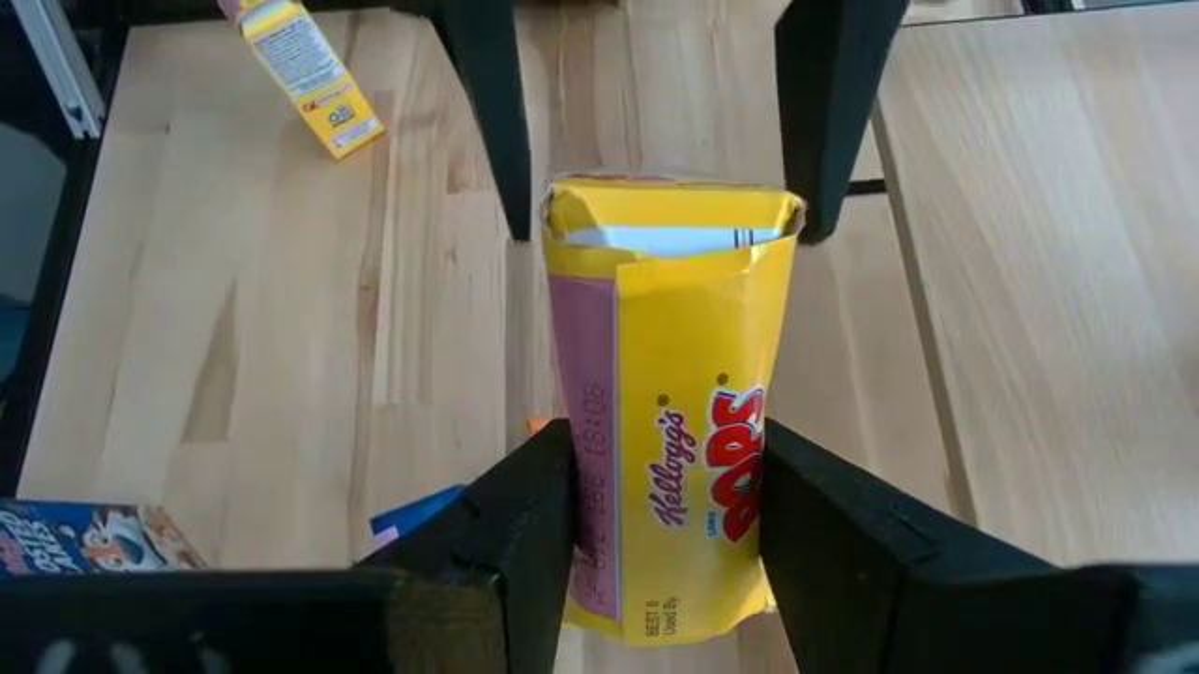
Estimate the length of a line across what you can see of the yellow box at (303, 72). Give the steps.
True size ≈ 3.9 cm
Edge pixels: (282, 87), (333, 52)
Apparent size = √((333 − 282)² + (87 − 52)²) = 62 px
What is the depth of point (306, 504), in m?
0.378
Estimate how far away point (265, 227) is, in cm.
44.0
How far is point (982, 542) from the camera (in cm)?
6.2
